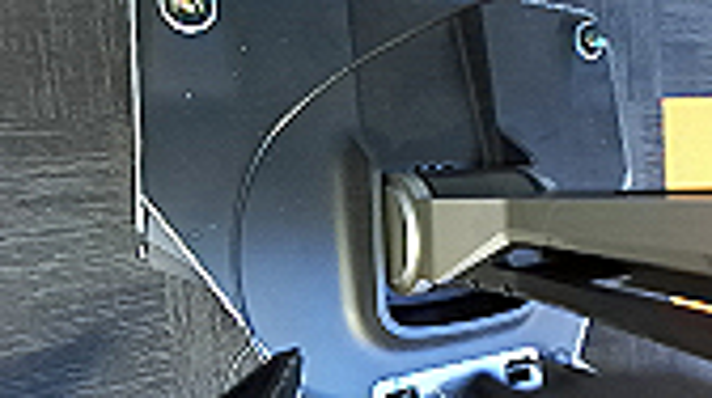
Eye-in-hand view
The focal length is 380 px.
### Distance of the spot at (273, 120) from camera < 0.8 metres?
yes

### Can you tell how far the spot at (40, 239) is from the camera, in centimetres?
The depth is 56.9 centimetres.

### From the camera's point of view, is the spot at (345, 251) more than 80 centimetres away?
no

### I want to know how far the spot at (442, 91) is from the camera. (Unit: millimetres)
I'd say 507 millimetres.

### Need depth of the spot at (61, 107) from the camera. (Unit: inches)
I'd estimate 22.9 inches.

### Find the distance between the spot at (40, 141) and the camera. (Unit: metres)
Close to 0.572 metres.

